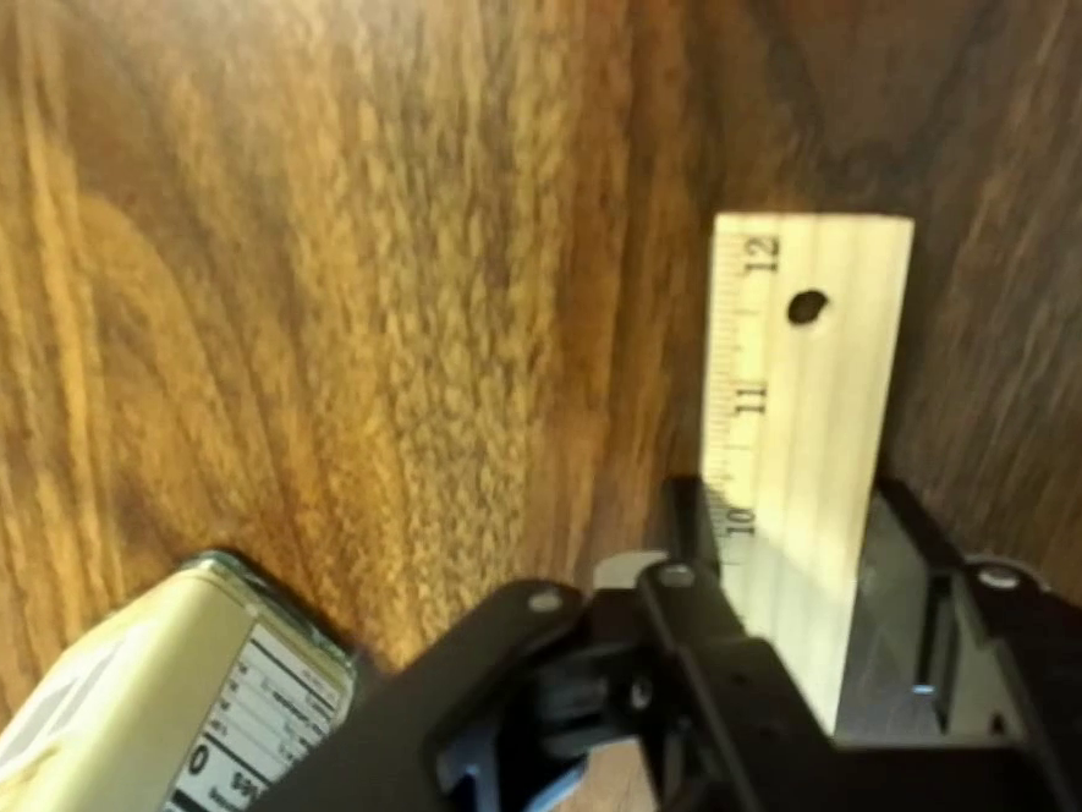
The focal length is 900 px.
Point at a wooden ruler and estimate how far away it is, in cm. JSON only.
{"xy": [805, 267], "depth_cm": 14.7}
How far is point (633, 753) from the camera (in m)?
0.204
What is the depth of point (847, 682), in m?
0.195
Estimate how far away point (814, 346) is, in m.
0.153
